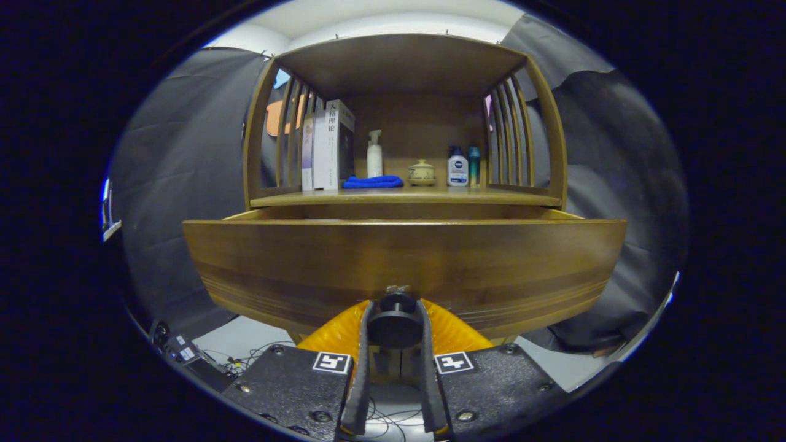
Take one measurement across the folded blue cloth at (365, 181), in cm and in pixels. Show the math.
Real size: about 14.5 cm
Opposite edges: (344, 182), (403, 181)
Size in the image = sqrt((403 - 344)^2 + (182 - 181)^2) = 59 px
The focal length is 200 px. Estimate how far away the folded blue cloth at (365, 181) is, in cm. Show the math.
Depth = focal length * real size / size in the image = 200 * 14.5 / 59 = 49.2 cm
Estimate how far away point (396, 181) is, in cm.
46.6
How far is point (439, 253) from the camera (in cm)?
13.5
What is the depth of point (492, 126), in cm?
49.3
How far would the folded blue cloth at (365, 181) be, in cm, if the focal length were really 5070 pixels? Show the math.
Depth = focal length * real size / size in the image = 5070 * 14.5 / 59 = 1246.0 cm
